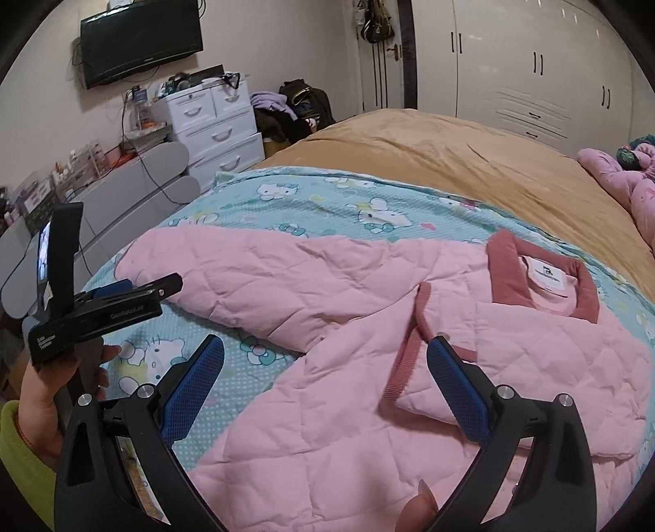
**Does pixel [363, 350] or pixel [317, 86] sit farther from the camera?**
Pixel [317, 86].

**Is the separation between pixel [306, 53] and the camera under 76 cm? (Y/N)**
N.

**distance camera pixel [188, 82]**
94.8 cm.

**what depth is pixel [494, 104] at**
155.4 cm.

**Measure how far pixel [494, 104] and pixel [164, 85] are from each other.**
263.6 cm.

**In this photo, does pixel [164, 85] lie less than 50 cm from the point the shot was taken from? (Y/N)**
N.

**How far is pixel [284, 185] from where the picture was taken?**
56.4 cm.

